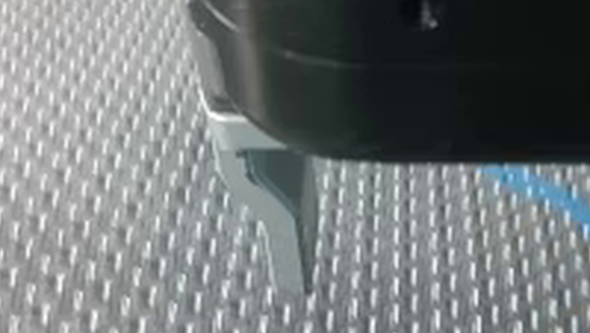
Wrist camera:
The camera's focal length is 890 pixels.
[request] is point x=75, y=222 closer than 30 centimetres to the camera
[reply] Nope
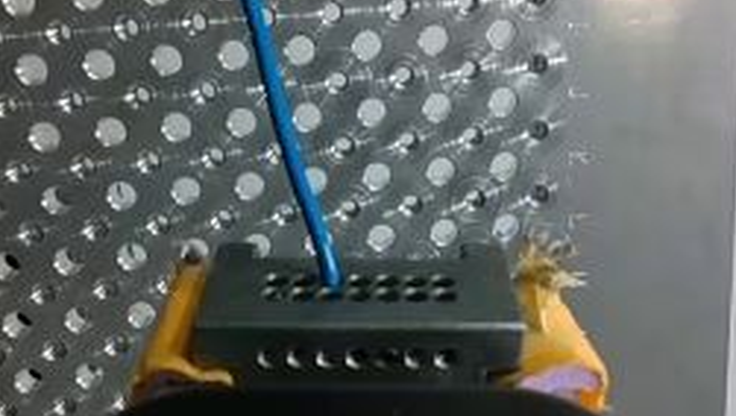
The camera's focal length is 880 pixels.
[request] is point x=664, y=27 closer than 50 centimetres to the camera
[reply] Yep
